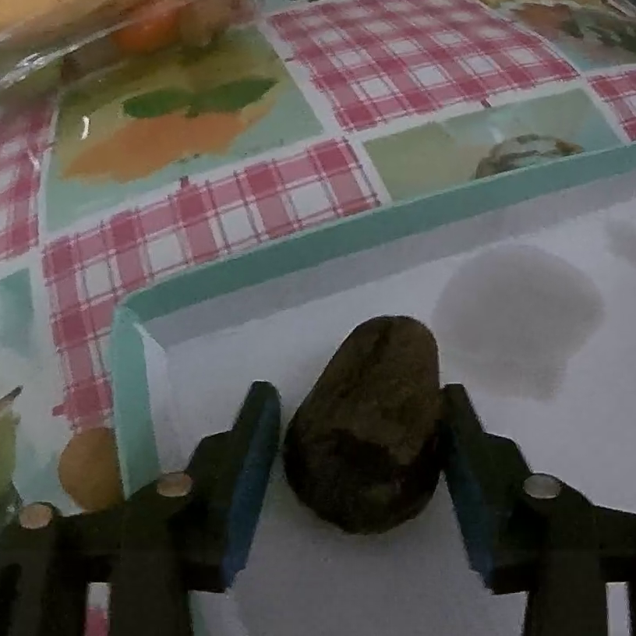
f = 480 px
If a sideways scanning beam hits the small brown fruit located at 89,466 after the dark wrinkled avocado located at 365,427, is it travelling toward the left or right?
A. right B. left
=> B
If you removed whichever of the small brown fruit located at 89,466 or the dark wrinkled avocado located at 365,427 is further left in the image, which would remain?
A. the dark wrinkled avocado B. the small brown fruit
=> A
